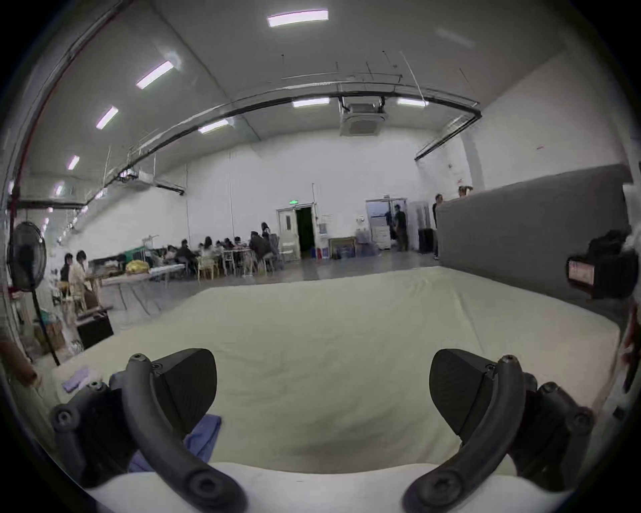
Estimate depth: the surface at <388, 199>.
Depth: 7.04 metres.
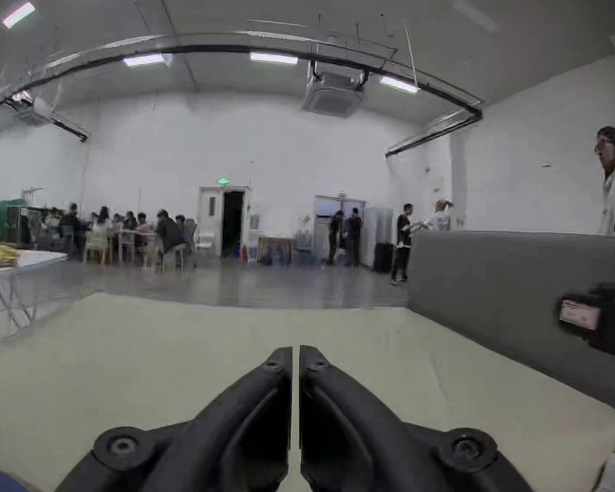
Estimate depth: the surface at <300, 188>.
Depth: 7.25 metres.
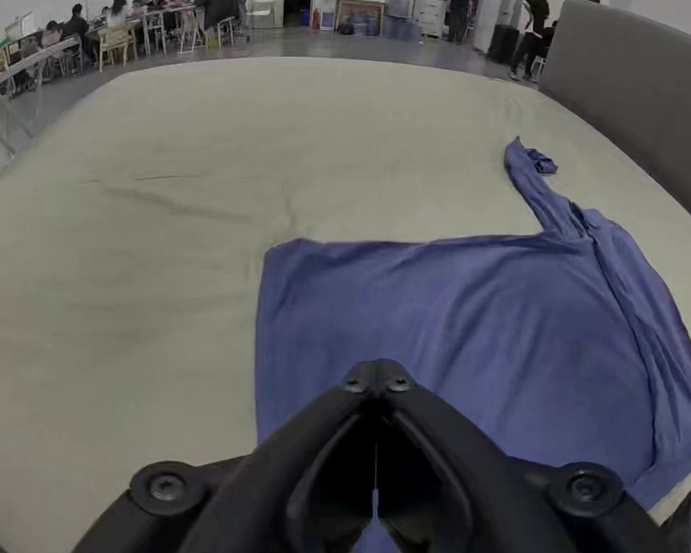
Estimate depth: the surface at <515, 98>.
Depth: 0.86 metres.
